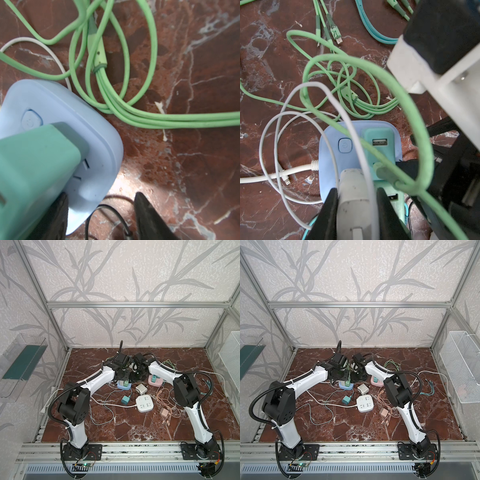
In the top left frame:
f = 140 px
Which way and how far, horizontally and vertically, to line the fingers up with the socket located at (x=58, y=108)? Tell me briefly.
2.5 centimetres left and 5.6 centimetres up.
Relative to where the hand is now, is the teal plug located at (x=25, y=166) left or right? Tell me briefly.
I'm going with left.
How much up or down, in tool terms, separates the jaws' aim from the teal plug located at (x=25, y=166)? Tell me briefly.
5.1 centimetres up.
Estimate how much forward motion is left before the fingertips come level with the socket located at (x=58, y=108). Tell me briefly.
The socket located at (x=58, y=108) is 1.8 centimetres ahead.
